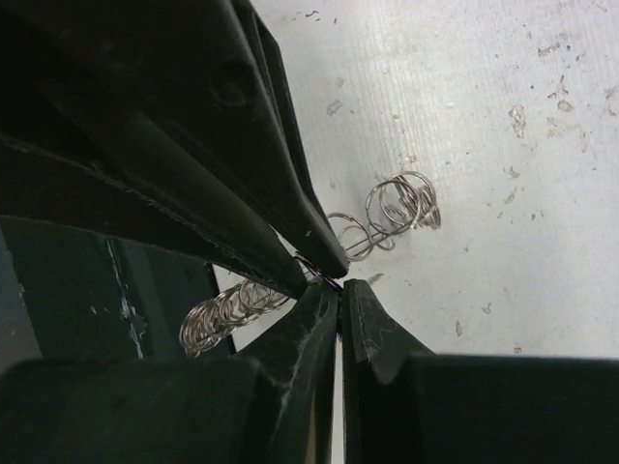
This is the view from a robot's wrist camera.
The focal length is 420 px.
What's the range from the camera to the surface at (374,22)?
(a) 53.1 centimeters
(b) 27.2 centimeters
b
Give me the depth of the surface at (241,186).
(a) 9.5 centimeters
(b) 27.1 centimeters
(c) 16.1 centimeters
a
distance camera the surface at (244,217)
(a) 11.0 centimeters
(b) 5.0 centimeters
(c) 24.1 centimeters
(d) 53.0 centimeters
a
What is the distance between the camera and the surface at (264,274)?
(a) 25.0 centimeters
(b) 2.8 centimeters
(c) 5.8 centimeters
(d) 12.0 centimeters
d
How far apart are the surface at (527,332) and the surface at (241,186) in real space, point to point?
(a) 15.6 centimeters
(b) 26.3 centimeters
b
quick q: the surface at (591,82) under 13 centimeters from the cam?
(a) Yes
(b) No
b
